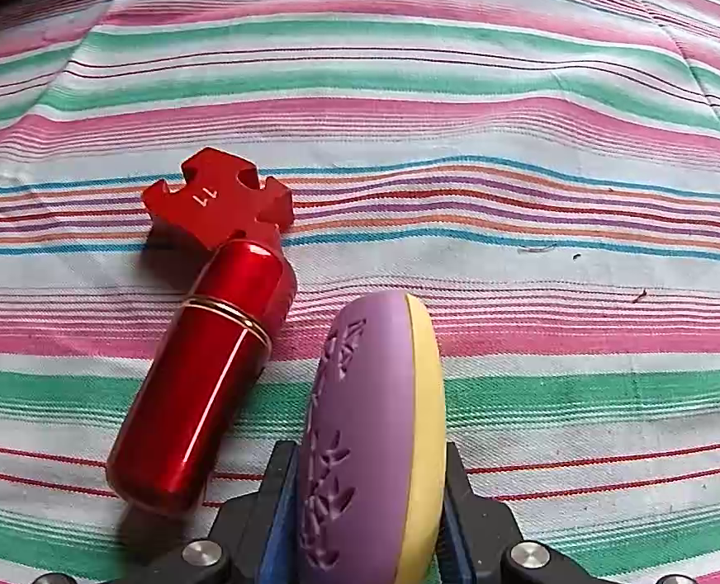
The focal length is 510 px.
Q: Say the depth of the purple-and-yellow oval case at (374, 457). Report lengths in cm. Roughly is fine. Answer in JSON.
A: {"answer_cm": 9}
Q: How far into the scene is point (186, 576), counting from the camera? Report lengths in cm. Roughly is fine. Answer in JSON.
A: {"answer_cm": 7}
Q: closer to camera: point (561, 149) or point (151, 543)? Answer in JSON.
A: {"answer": "point (151, 543)"}
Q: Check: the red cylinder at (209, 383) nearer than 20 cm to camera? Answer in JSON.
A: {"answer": true}
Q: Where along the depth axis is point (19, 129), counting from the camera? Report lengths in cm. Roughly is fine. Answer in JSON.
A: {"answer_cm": 18}
